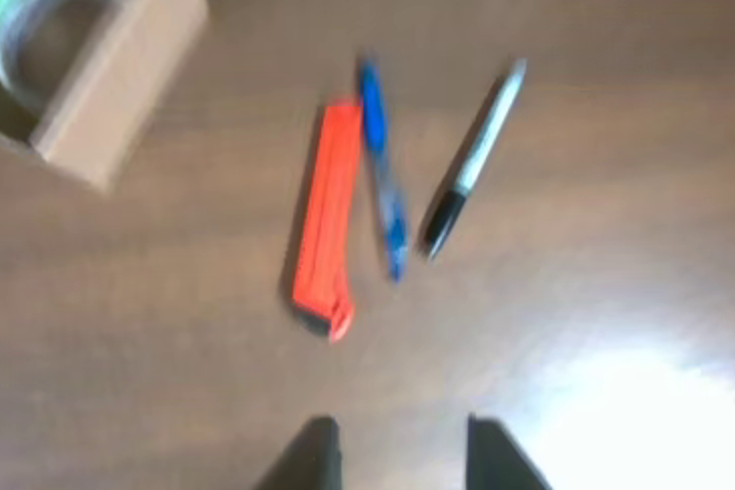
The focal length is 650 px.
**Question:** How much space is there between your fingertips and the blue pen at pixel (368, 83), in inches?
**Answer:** Distance is 13.8 inches.

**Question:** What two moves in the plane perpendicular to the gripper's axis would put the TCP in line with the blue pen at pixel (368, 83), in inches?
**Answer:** It's 1.1 inches left and 1.2 inches down.

